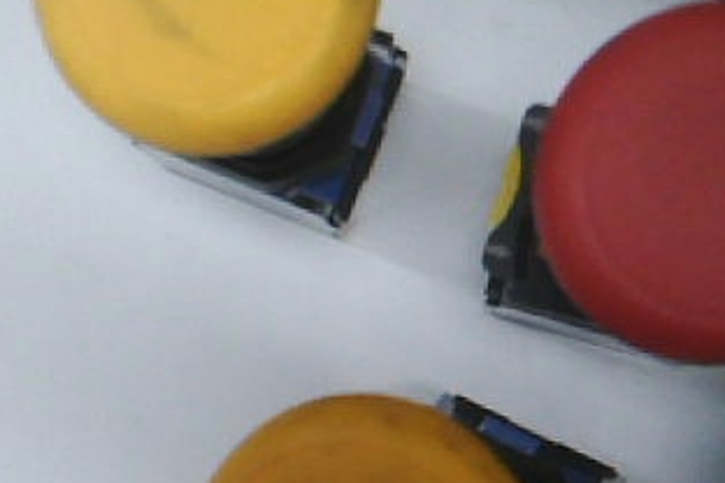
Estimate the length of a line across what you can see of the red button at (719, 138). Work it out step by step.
Real size ≈ 3.8 cm
Opposite edges: (719, 3), (719, 361)
Size in the image = 361 - 3 = 358 px
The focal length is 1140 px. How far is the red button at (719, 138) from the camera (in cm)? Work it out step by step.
Distance = focal length × real size / size in the image = 1140 × 3.8 / 358 = 12.1 cm
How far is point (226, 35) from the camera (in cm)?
12.2
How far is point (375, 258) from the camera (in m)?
0.197
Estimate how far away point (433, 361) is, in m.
0.197
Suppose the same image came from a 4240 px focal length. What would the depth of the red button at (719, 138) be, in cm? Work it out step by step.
Distance = focal length × real size / size in the image = 4240 × 3.8 / 358 = 45.0 cm
